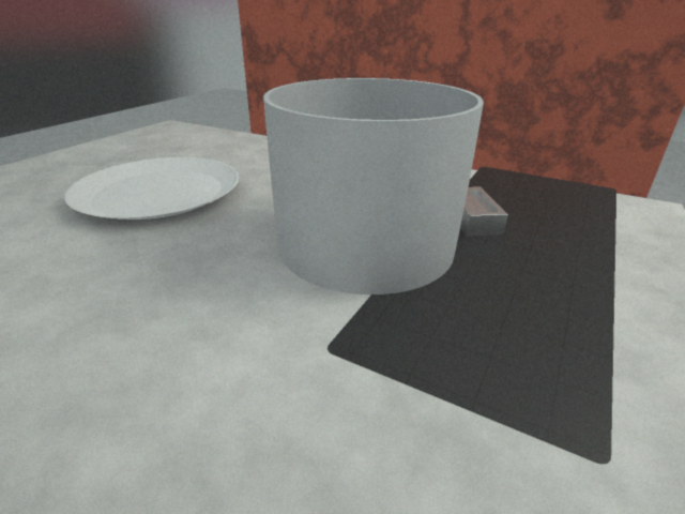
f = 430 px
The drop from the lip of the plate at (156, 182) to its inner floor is 0.015 meters.
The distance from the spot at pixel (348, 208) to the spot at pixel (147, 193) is 0.389 meters.
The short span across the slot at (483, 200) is 0.015 meters.
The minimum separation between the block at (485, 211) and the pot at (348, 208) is 0.024 meters.
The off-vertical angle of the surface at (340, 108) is 0 deg.
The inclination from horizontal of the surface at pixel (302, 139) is 90 deg.
